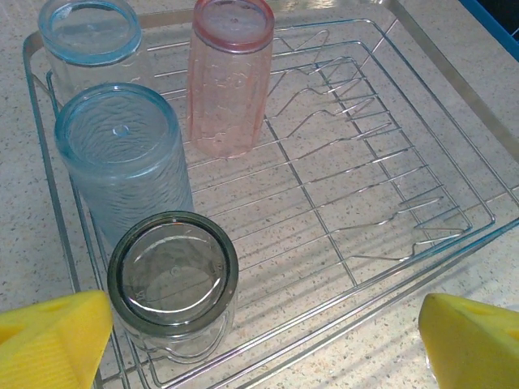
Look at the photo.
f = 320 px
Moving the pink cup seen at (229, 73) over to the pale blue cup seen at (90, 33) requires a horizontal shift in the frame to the left.
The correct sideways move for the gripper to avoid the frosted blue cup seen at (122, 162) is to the right.
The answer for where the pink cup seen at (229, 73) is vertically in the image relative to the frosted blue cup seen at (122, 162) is up.
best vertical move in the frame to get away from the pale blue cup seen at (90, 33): down
